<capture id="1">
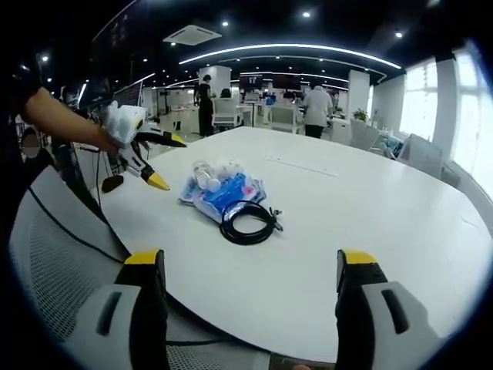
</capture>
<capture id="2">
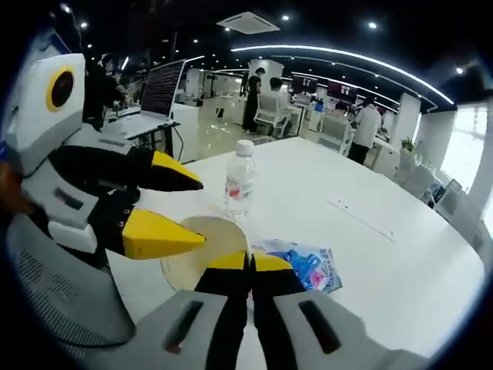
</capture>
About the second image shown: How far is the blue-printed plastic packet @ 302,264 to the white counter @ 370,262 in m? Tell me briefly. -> About 0.22m, straight-line.
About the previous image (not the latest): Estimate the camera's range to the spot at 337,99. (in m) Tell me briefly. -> Roughly 4.71m.
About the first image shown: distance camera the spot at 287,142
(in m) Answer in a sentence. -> It's 0.90m away.
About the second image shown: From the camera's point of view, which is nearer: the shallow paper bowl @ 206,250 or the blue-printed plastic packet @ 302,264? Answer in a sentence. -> The shallow paper bowl is the nearer one.
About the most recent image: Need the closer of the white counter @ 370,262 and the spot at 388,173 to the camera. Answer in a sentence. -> The white counter @ 370,262 is in front.
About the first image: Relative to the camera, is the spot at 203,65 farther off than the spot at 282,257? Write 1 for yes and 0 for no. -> 1
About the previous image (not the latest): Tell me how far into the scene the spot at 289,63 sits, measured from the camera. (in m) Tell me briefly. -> Somewhere near 4.84m.
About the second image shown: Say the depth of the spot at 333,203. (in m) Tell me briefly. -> Somewhere near 0.47m.
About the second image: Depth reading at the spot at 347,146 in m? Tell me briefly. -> Somewhere near 2.25m.
